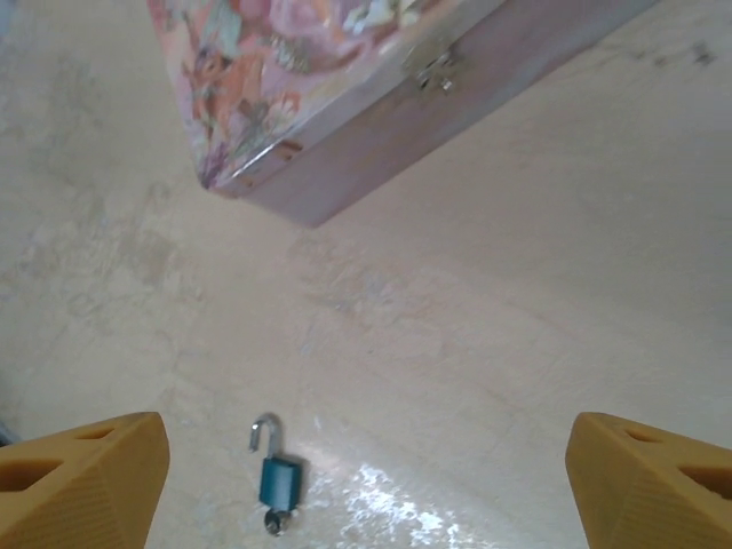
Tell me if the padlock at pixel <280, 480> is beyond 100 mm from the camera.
Yes

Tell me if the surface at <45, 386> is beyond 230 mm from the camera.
Yes

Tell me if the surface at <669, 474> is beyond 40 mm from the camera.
Yes

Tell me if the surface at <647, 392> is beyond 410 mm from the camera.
No

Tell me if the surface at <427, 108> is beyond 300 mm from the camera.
No

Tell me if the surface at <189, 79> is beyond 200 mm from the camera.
Yes

